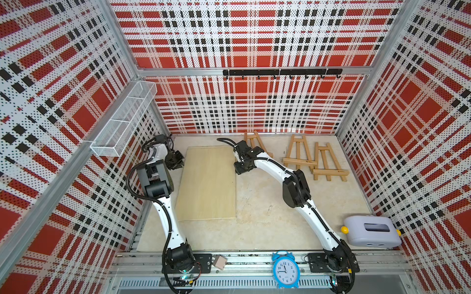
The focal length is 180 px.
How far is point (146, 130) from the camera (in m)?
1.016
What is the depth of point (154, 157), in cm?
67.4
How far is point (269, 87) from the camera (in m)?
1.014
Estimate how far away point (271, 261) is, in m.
0.763
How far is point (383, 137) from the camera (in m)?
0.872
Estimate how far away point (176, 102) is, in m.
1.073
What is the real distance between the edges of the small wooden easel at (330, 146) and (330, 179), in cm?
22.2
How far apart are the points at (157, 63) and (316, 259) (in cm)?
116.5
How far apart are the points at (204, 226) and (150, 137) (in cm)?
61.2
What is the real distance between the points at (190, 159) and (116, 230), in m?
0.485
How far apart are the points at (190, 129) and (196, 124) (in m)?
0.066
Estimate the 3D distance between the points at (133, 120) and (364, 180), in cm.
120.0
